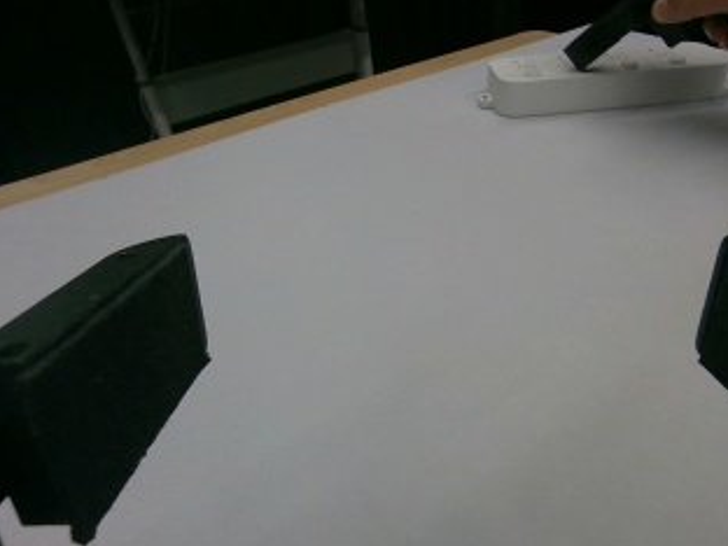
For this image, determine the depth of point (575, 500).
169 mm.

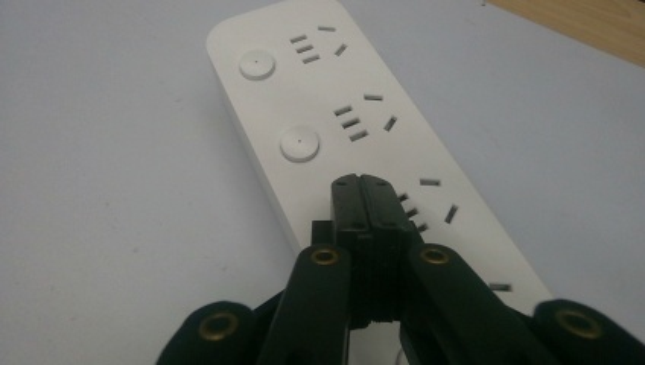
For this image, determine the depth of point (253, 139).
124 mm.

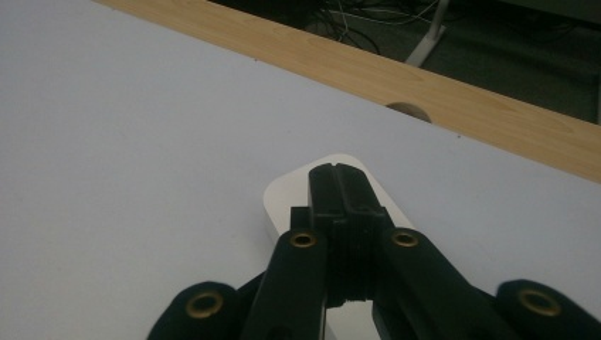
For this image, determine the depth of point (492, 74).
1325 mm.

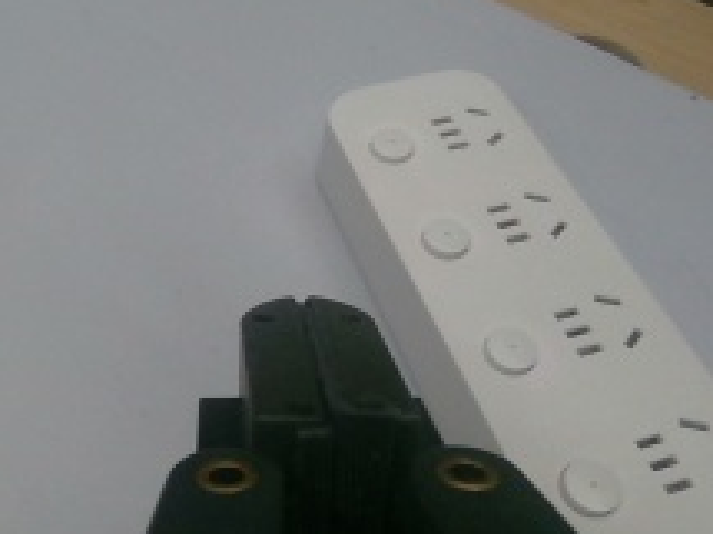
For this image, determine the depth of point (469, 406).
207 mm.

